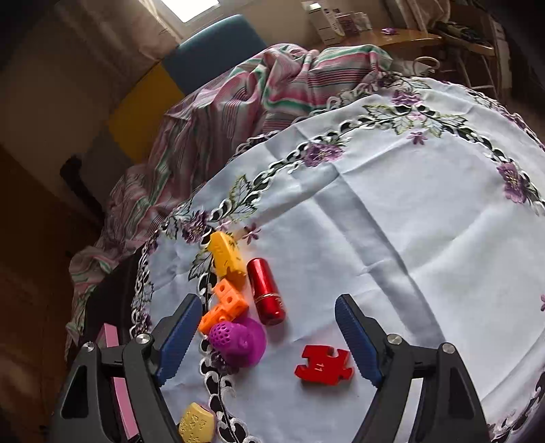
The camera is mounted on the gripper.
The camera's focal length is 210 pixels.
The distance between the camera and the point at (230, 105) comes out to 374 mm.
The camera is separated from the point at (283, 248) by 235 mm.
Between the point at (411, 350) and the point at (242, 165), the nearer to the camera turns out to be the point at (411, 350).
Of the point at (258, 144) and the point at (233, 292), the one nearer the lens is the point at (233, 292).
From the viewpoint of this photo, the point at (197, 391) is 189 mm away.
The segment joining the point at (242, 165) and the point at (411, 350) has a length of 347 mm.
